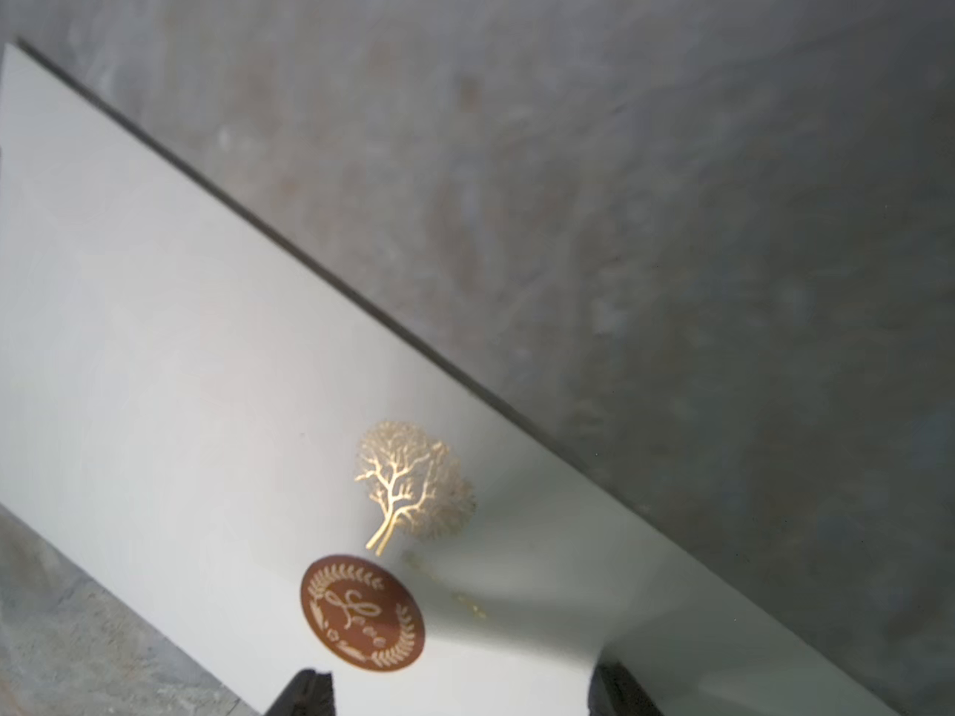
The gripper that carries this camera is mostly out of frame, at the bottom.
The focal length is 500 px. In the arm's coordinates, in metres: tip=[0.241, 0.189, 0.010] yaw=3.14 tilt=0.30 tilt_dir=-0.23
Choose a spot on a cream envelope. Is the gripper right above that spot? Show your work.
Cream envelope: at (188, 433)
Where the gripper would land: (470, 643)
Offset right in the image ~ -0.063 m
Offset up in the image ~ 0.037 m
Image right, in the arm's axes = (cos(yaw), sin(yaw)) = (cos(3.14), sin(3.14)) = (-1.000, 0.002)
Image up, in the arm's axes = (-sin(yaw), cos(yaw)) = (-0.002, -1.000)
Move = offset right * image right + offset up * image up = -0.063 * (-1.000, 0.002) + 0.037 * (-0.002, -1.000) = (0.063, -0.037) m
New position = tip + move = (0.241, 0.189) + (0.063, -0.037) = (0.304, 0.152) m
Distance to move = sqrt(0.063**2 + (-0.037)**2) = 0.073 m
Lined up (within 0.02 m)? 0.073 >= 0.02, so no
